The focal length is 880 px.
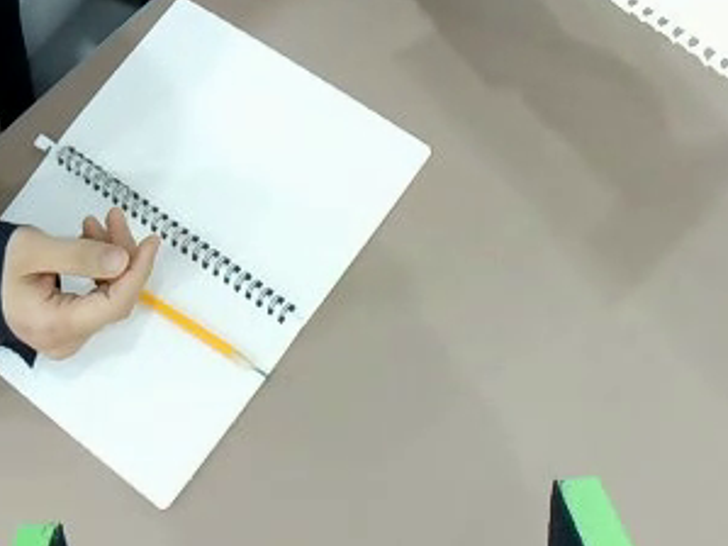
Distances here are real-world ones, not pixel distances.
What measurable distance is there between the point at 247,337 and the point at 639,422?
0.795ft

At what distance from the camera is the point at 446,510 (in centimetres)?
50.0

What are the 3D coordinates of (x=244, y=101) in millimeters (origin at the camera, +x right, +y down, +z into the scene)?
(-76, -112, 561)

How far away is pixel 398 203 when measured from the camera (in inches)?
21.38

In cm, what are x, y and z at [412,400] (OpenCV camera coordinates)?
(2.9, 7.5, 51.5)

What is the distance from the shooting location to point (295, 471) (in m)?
0.506

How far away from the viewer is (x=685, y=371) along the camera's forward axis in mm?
516

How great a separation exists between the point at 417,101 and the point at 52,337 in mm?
270

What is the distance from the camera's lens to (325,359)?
0.521m

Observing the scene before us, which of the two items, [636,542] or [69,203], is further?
[69,203]

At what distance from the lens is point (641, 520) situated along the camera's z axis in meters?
0.497

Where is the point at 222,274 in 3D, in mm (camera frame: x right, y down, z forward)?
(-86, 1, 532)

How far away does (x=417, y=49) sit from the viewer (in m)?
0.568

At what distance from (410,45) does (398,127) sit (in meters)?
0.060

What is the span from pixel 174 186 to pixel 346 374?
0.162 metres

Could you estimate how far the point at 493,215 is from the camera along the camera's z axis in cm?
54.0

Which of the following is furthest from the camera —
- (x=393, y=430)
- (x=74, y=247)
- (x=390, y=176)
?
(x=390, y=176)

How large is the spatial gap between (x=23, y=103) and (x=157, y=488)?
1.089 feet

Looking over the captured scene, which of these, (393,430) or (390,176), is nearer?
(393,430)

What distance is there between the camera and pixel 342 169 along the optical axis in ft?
1.801

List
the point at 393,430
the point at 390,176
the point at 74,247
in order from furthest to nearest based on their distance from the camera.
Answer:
the point at 390,176 > the point at 393,430 > the point at 74,247

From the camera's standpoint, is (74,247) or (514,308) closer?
(74,247)

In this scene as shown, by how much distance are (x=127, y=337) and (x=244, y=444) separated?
98 mm
